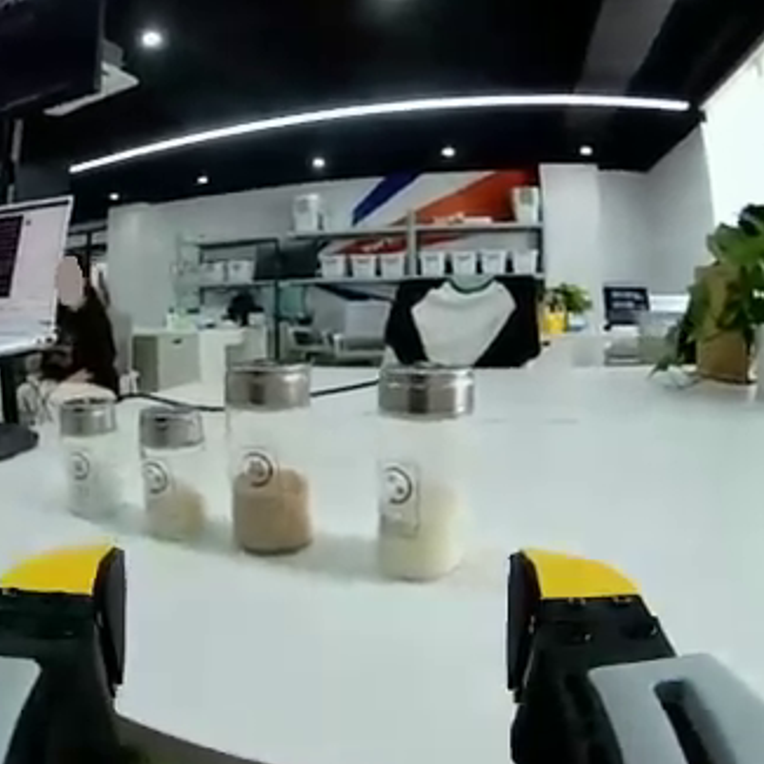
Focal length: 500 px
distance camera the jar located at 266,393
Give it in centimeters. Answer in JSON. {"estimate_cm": 29.4}
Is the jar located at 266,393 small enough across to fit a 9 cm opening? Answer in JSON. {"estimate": true}
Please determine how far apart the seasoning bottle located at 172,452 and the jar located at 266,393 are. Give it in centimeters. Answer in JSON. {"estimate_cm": 8.2}
